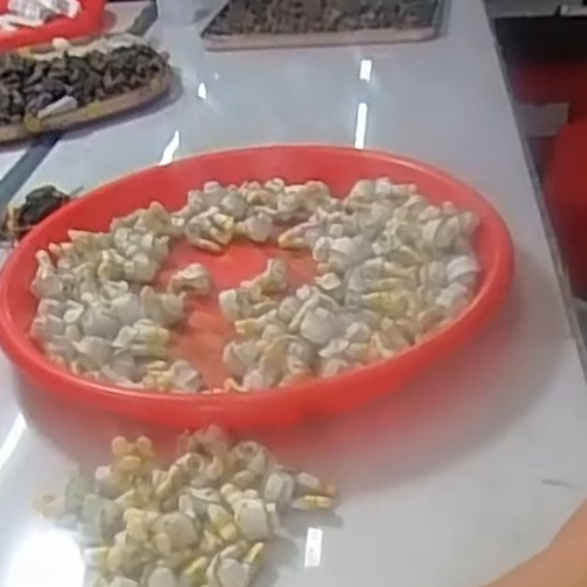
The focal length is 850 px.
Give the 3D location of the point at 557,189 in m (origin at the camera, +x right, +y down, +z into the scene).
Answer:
(0.375, -0.146, 1.232)

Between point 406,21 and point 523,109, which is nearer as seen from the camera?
point 406,21

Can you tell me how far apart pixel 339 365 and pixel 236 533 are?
0.11m

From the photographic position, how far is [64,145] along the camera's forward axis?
77.1cm

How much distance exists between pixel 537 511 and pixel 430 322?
0.12 meters

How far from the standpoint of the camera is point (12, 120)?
78.0 cm

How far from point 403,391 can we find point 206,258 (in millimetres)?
199

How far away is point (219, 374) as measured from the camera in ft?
1.52

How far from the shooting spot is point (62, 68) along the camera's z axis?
2.714 ft

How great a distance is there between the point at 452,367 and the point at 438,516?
0.282 feet

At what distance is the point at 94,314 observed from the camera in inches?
18.77

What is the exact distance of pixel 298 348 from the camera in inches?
17.19

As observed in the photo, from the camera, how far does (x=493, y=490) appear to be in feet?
1.19

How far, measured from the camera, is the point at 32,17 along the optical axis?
112.5cm

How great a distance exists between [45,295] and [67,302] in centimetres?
1.6

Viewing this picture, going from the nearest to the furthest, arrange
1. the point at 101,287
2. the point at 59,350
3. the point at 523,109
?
the point at 59,350 → the point at 101,287 → the point at 523,109

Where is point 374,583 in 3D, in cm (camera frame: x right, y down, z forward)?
(3.3, 11.7, 33.2)

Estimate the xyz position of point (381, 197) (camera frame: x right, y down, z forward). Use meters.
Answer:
(0.059, -0.063, 0.575)

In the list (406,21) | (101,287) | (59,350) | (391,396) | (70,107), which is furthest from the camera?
(406,21)

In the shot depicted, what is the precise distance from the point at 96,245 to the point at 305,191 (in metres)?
0.14

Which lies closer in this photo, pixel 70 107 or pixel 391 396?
pixel 391 396

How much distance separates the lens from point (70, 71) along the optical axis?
0.83 meters

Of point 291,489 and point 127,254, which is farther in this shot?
point 127,254
